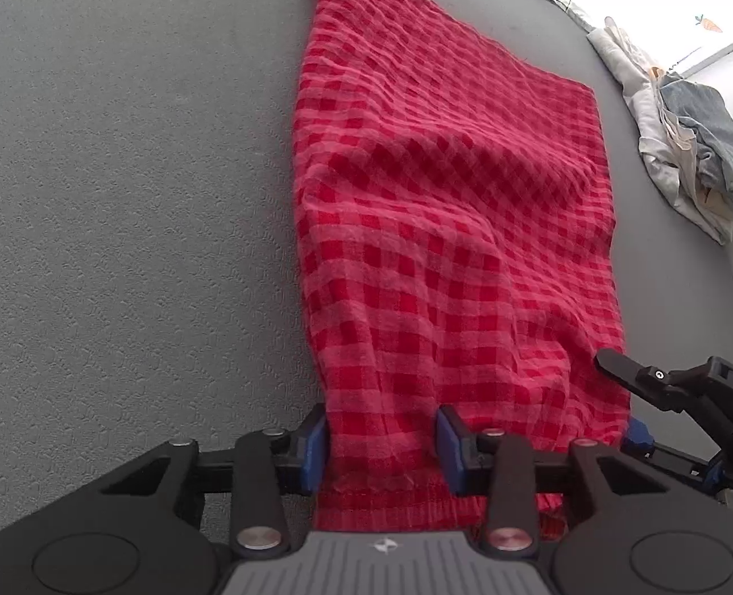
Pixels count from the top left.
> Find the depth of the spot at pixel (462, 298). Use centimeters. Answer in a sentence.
Along the camera's viewing axis, the spot at pixel (462, 298) is 17.8 centimeters out.
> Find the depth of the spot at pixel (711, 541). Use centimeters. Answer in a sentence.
Along the camera's viewing axis, the spot at pixel (711, 541) is 4.4 centimeters out.
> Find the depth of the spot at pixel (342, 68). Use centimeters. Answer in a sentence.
Along the camera's viewing axis, the spot at pixel (342, 68) is 21.9 centimeters out.
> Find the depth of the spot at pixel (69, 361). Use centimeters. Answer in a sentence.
Along the camera's viewing axis, the spot at pixel (69, 361) is 13.0 centimeters out.
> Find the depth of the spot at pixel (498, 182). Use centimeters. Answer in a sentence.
Along the camera's viewing axis, the spot at pixel (498, 182) is 22.5 centimeters out.
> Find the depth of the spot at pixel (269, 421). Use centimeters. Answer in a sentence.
Along the camera's viewing axis, the spot at pixel (269, 421) is 16.0 centimeters out.
